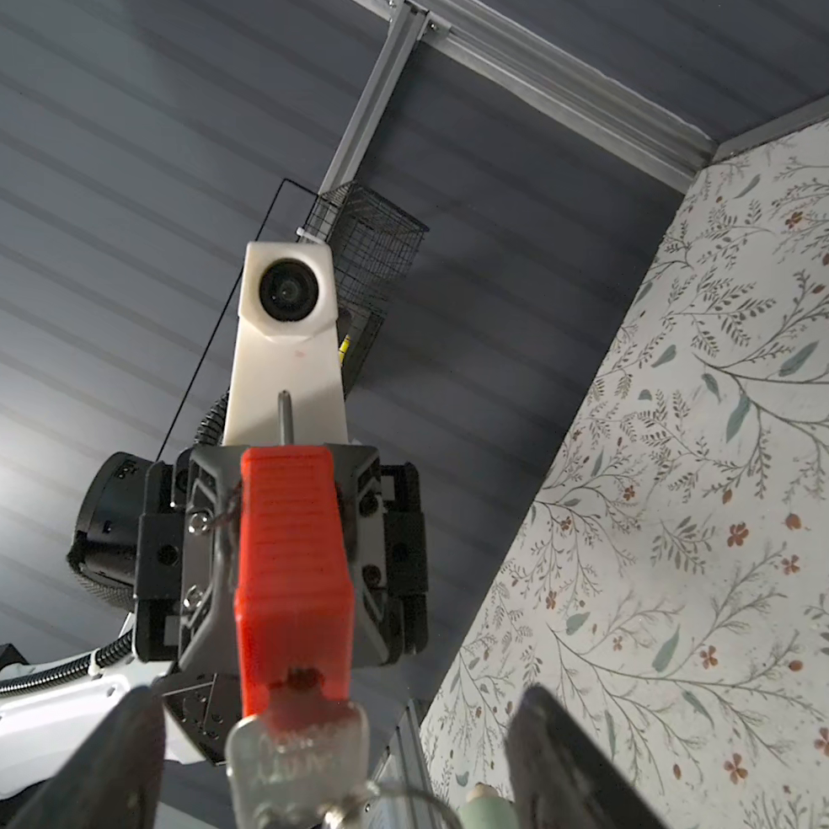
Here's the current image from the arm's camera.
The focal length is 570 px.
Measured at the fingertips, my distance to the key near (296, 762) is 0.8 centimeters.
